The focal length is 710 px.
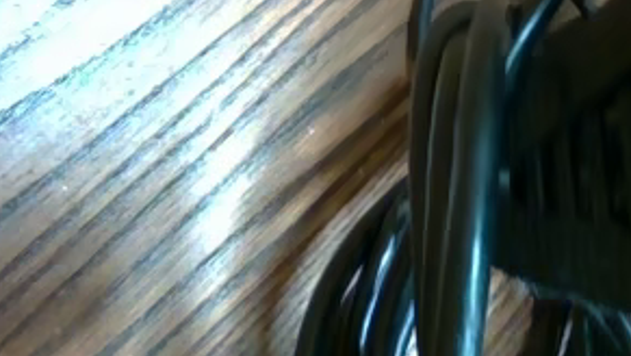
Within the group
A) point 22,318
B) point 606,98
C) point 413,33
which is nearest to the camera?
point 606,98

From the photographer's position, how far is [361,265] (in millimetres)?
138

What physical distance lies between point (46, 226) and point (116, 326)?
0.070 feet

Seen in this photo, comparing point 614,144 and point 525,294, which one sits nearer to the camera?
point 614,144

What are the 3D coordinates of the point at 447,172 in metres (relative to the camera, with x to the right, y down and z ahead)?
(0.018, -0.001, 0.093)

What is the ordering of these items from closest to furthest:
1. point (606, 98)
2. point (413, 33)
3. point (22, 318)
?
1. point (606, 98)
2. point (22, 318)
3. point (413, 33)

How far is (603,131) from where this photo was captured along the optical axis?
0.09 meters

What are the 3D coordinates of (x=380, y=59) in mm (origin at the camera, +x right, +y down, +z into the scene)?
(15, -26, 155)

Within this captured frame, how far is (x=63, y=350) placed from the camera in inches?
5.27

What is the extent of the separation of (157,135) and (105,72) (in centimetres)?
1.4

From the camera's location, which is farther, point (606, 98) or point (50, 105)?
point (50, 105)

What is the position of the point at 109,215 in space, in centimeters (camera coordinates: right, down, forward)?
(-3.6, 0.7, 13.7)

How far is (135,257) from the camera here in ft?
0.45

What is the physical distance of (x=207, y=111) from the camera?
0.469ft

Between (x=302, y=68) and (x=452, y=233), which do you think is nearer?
(x=452, y=233)

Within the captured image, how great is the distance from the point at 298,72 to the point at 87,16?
0.129 feet

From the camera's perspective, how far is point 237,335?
0.470ft

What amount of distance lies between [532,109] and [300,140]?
63 millimetres

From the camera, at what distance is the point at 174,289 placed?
0.14 m

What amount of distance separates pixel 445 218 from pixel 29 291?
0.08 m

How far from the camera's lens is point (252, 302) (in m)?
0.14

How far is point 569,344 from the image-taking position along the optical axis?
14.7cm

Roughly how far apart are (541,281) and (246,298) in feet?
0.22
